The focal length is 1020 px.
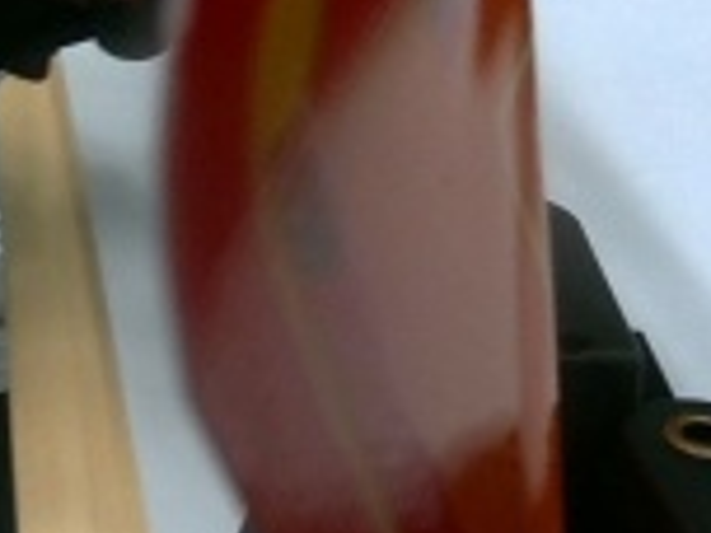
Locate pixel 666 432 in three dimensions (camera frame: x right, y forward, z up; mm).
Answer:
(23, 75, -12)

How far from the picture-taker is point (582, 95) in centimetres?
46.2

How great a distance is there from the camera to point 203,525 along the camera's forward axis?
0.33 meters

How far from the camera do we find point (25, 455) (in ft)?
1.21

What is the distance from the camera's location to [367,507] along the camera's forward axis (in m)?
0.05

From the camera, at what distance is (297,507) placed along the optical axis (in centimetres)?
5.1

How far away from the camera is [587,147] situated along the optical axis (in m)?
0.44

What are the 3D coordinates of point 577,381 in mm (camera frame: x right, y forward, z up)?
(18, 84, -9)

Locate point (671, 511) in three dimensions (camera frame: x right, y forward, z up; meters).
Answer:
(0.021, 0.066, -0.016)

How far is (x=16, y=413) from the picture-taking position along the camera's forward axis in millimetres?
383

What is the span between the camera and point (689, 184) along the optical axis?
0.41 meters

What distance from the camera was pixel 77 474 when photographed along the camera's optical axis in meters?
0.36
